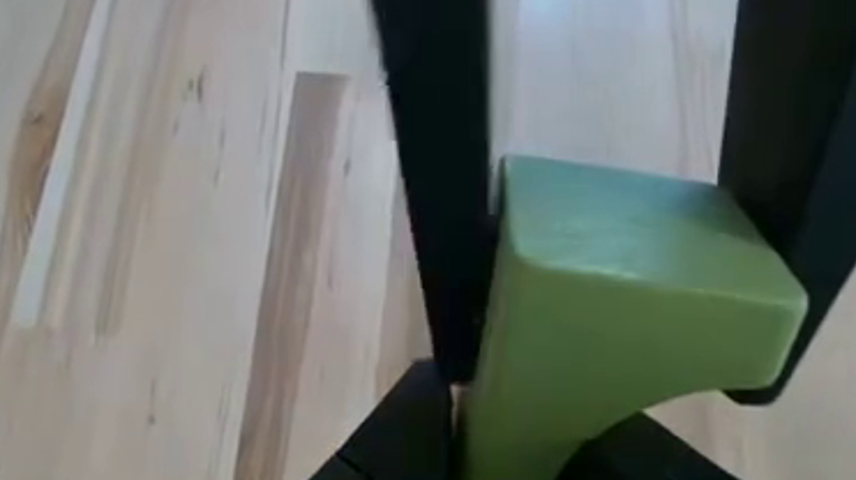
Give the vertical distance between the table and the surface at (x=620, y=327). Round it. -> Its height is 18 centimeters.
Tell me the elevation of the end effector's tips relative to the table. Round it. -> The drop is 15 centimeters.
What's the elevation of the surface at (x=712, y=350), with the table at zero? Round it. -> It's 18 centimeters up.
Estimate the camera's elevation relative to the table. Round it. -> It's 26 centimeters up.
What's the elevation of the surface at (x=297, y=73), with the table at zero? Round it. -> It's 0 centimeters up.
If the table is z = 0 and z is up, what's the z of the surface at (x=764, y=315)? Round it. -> It's 18 centimeters up.
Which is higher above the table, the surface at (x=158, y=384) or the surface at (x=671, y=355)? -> It's the surface at (x=671, y=355).
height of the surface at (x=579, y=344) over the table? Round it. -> Its height is 18 centimeters.
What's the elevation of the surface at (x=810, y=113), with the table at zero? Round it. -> Its height is 19 centimeters.
